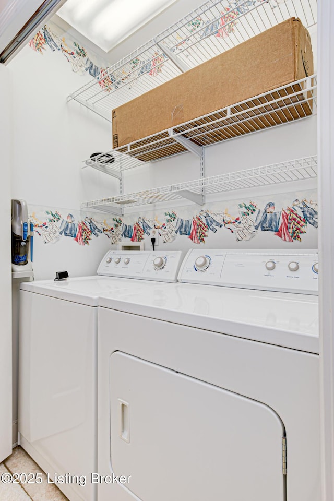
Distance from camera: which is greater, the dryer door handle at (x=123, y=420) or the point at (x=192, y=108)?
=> point at (x=192, y=108)
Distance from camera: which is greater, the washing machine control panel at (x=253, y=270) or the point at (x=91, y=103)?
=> point at (x=91, y=103)
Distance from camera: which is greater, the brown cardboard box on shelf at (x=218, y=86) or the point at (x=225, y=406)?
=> brown cardboard box on shelf at (x=218, y=86)
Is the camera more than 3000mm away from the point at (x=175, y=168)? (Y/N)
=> N.
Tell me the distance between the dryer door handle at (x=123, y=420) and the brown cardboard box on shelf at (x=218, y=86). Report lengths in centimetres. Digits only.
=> 130.6
